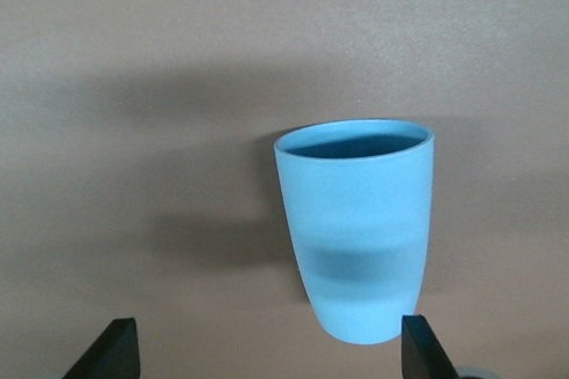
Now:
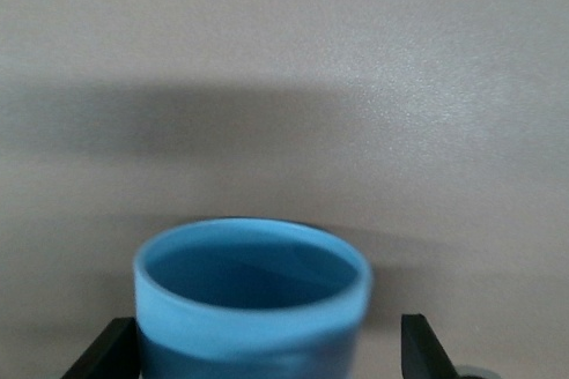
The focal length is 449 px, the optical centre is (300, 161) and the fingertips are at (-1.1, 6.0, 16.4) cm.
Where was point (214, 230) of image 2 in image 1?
[320, 130]
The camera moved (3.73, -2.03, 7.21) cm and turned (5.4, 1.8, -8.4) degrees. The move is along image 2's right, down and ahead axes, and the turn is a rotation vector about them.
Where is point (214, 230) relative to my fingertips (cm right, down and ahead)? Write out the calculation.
Same point in image 1: (320, 130)
Lens distortion: small
With the camera's turn undone = (320, 130) rotated by (-5.4, -1.8, 8.4) degrees = (307, 174)
Disparity in x = 307 − 214 = 93 px
Pixels from centre = 307 − 300 = 7 px
Depth = (focal length × move right − pixels from centre × move ahead) / disparity = (449 × 3.73 − 7 × 7.21) / 93 = (1674.77 − 50.47) / 93 = 1624.3 / 93 = 17.5 cm
Right of the camera = (x − centre x) × depth / focal length = (214 − 300) × 17.5 / 449 = -3.4 cm
Down from the camera = (y − centre y) × depth / focal length = (230 − 161) × 17.5 / 449 = 2.7 cm
From the fingertips = (right, down, depth) − fingertips = (-3.4, 2.7, 17.5) − (-1.1, 6.0, 16.4) = (-2.3, -3.3, 1.1) cm
Is that point where the fingertips would close? no
